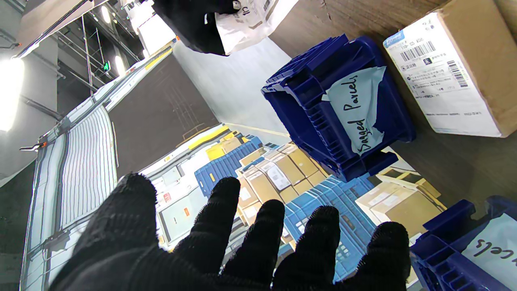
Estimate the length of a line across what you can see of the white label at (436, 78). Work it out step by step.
Real size ≈ 12.6 cm
Edges: (408, 26), (466, 134)
Size in pixels = sqrt((466 - 408)^2 + (134 - 26)^2) = 123 px
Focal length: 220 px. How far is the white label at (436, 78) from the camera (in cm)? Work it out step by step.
Distance = focal length * real size / size in pixels = 220 * 12.6 / 123 = 22.5 cm
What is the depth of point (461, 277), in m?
0.23
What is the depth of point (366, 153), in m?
0.35
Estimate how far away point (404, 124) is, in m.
0.34
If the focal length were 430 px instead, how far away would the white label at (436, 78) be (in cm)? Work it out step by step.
Distance = focal length * real size / size in pixels = 430 * 12.6 / 123 = 44.0 cm
